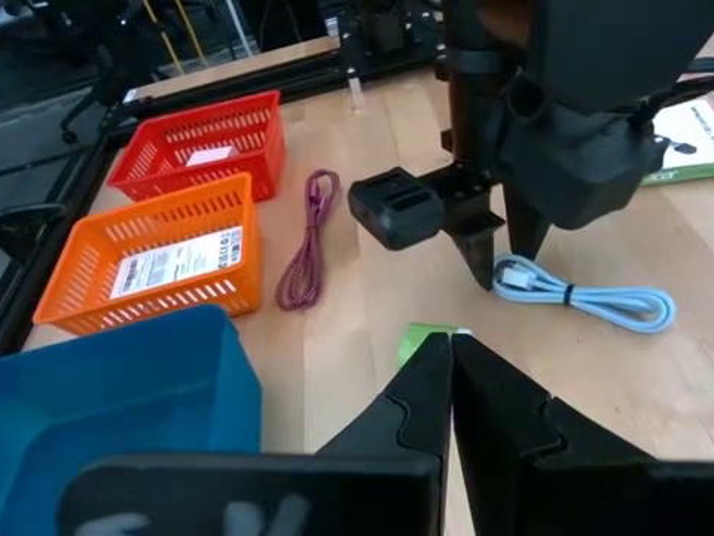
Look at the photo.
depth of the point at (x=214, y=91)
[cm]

63.8 cm

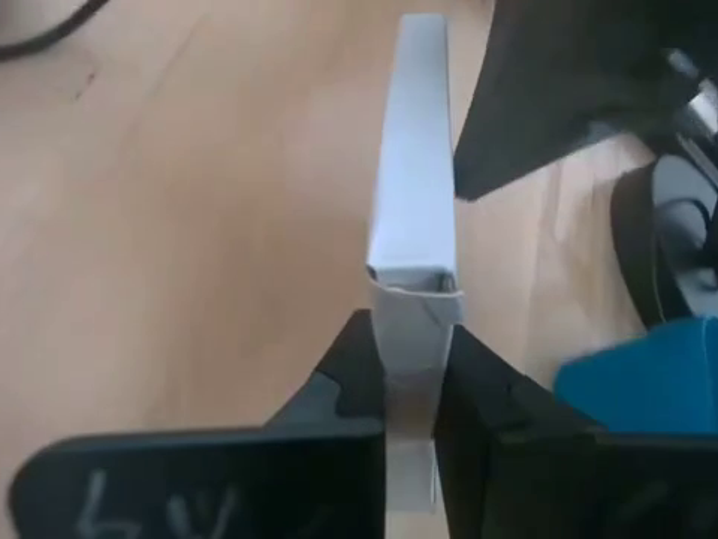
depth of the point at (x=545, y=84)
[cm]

14.5 cm

